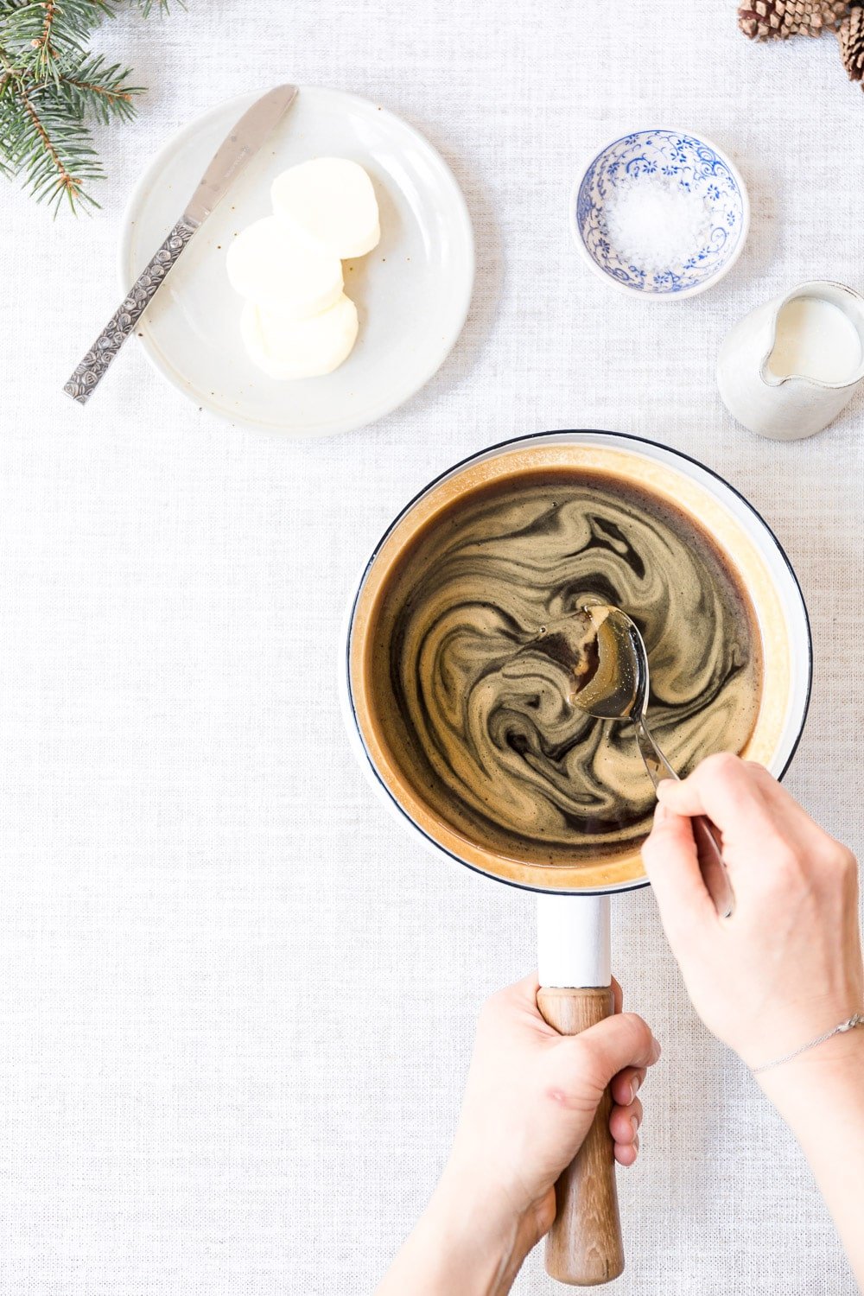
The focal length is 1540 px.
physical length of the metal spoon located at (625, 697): 13.6 centimetres.
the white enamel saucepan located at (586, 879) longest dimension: 33.2 centimetres.
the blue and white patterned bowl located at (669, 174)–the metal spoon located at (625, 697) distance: 22.7 centimetres.
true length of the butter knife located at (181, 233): 15.9 centimetres.
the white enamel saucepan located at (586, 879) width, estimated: 16.9 centimetres.
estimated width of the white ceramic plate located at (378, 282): 15.1 centimetres.
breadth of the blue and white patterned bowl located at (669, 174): 7.6 centimetres.
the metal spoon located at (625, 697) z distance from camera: 62.2 centimetres.
